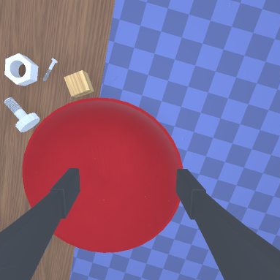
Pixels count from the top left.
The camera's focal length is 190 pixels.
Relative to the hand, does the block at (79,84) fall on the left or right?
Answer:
Left.
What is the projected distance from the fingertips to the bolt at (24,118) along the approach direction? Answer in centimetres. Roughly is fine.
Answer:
10 centimetres.
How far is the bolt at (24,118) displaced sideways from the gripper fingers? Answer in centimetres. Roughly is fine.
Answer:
Left: 13 centimetres.
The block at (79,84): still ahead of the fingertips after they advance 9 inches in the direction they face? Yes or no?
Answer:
No.
